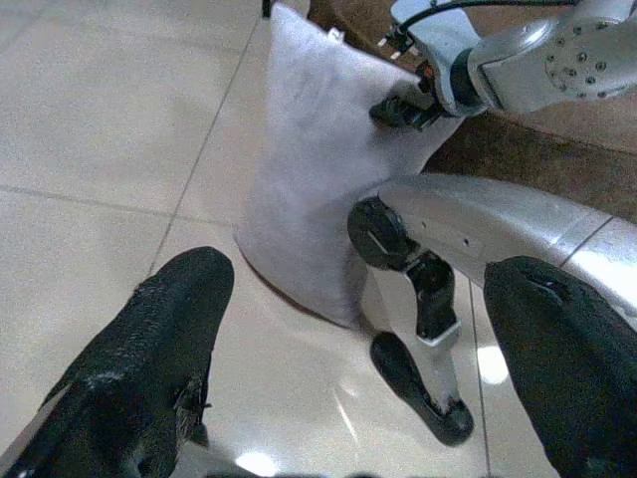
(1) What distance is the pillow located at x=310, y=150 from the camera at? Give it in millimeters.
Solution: Approximately 488 millimeters.
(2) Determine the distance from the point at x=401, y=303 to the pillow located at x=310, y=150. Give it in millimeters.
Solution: Straight line: 215 millimeters.
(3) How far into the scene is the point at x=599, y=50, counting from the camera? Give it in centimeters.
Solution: Depth: 23.7 centimeters.
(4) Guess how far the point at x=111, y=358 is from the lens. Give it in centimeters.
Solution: That's 6.0 centimeters.
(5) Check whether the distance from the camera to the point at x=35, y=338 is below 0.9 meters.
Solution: yes
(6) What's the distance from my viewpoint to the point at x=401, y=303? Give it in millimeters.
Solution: Roughly 494 millimeters.
